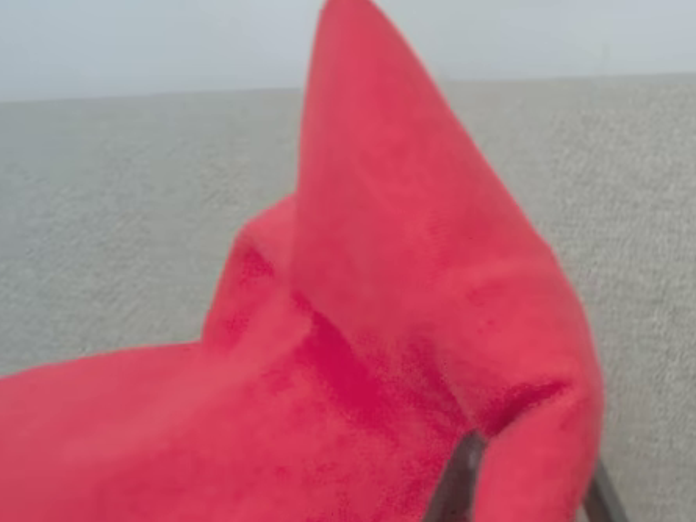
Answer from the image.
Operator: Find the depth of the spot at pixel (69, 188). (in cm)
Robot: 37.4
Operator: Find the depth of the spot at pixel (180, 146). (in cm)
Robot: 38.5
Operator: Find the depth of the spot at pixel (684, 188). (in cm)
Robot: 24.7
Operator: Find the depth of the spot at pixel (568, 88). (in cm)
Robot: 34.6
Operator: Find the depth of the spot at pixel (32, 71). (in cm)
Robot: 68.7
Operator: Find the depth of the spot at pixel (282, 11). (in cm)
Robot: 57.3
